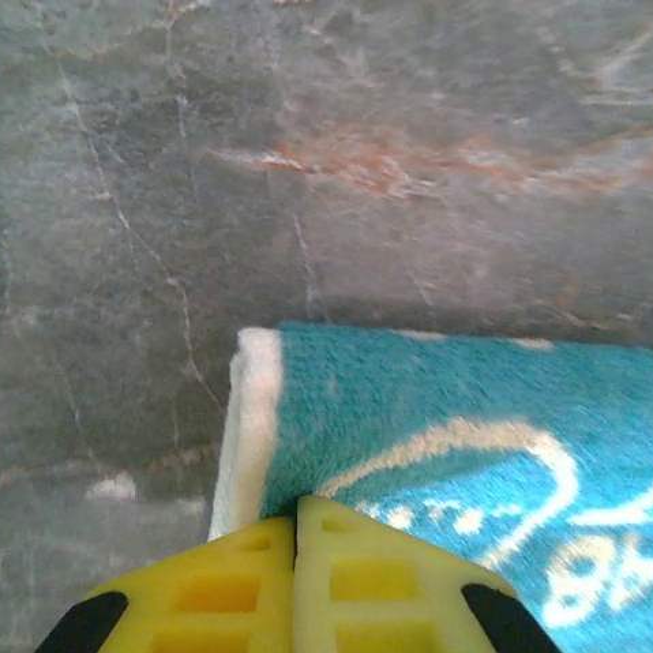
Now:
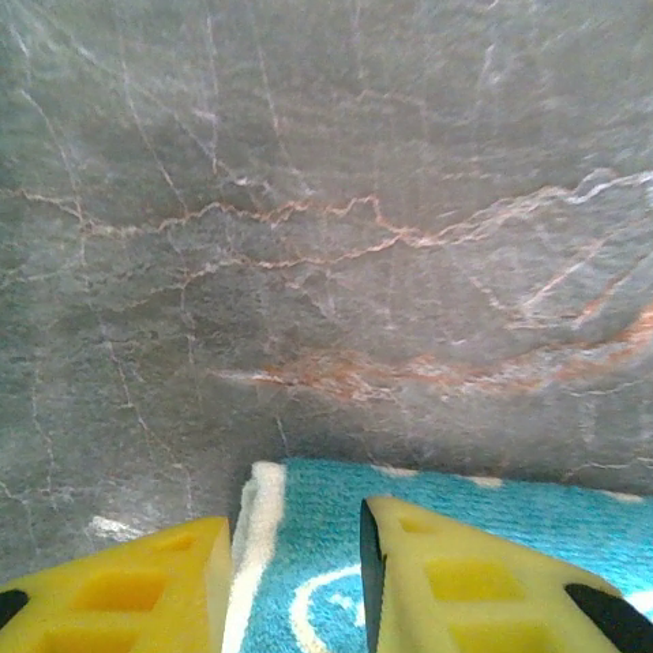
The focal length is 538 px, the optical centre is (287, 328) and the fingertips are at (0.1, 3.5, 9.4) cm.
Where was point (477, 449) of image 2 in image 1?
[539, 268]
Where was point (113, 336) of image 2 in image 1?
[80, 95]
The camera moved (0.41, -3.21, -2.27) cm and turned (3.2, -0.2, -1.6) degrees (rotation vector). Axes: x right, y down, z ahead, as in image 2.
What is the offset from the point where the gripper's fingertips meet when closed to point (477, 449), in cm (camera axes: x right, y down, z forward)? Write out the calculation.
Same point in image 1: (539, 268)
Lens distortion: small
Corrected for the turn = (539, 268) rotated by (-3.2, 0.2, 1.6) degrees = (541, 305)
Parallax in y = 305 - 449 = -144 px
Pixels from centre = 305 - 328 = -23 px
Depth = (focal length * move down - pixels from centre * move ahead) / parallax = (538 * (-3.21) - (-23) * (-2.27)) / (-144) = (-1726.98 - 52.21) / (-144) = -1779.19 / (-144) = 12.4 cm
Right of the camera = (x - centre x) * depth / focal length = (477 - 287) * 12.4 / 538 = 4.4 cm
Down from the camera = (y - centre y) * depth / focal length = (449 - 328) * 12.4 / 538 = 2.8 cm
Offset = (right, down, depth) - fingertips = (4.4, 2.8, 12.4) - (0.1, 3.5, 9.4) = (4.3, -0.7, 3.0) cm
Would the fingertips close on that exact spot? no
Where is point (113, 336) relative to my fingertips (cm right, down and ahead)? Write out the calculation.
Same point in image 1: (80, 95)
Lens distortion: small
Corrected for the turn = (80, 95) rotated by (-3.2, 0.2, 1.6) degrees = (93, 125)
Parallax in y = 125 - 336 = -211 px
Pixels from centre = 125 - 328 = -203 px
Depth = (focal length * move down - pixels from centre * move ahead) / parallax = (538 * (-3.21) - (-203) * (-2.27)) / (-211) = (-1726.98 - 460.81) / (-211) = -2187.79 / (-211) = 10.4 cm
Right of the camera = (x - centre x) * depth / focal length = (113 - 287) * 10.4 / 538 = -3.4 cm
Down from the camera = (y - centre y) * depth / focal length = (336 - 328) * 10.4 / 538 = 0.2 cm
Offset = (right, down, depth) - fingertips = (-3.4, 0.2, 10.4) - (0.1, 3.5, 9.4) = (-3.5, -3.3, 1.0) cm
Would the fingertips close on that exact spot? no
